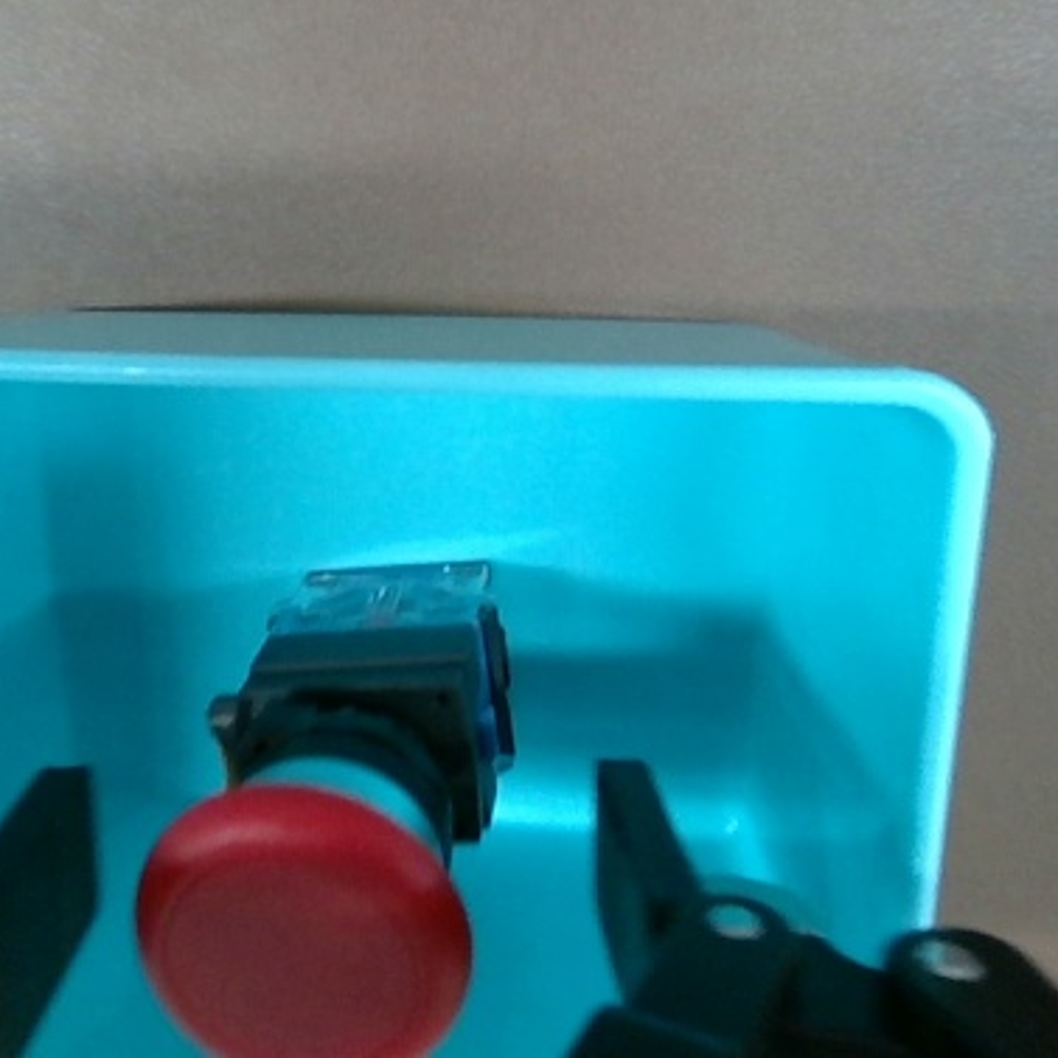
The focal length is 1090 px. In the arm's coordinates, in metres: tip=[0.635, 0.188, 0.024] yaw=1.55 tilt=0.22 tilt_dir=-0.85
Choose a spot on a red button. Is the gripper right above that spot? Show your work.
Red button: at (310, 921)
Spot straight below the gripper: (387, 701)
Error right in the picture ≈ 0.008 m (measured in the arm's xy plane; from this camera angle, the point appears left of the landing spot)
Error up in the picture ≈ 0.019 m (measured in the arm's xy plane; from this camera angle, the point appears below the landing spot)
Picture right, in the arm's axes = (cos(yaw), sin(yaw)) = (cos(1.55), sin(1.55)) = (0.021, 1.000)
Picture up, in the arm's axes = (-sin(yaw), cos(yaw)) = (-1.000, 0.021)
Move = error right × picture right + error up × picture up = 0.008 × (0.021, 1.000) + 0.019 × (-1.000, 0.021) = (-0.019, 0.008) m
New position = tip + move = (0.635, 0.188) + (-0.019, 0.008) = (0.616, 0.196) m
Distance to move = √((-0.019)² + 0.008²) = 0.021 m
Lined up (within 0.02 m)? 0.021 ≥ 0.02, so no
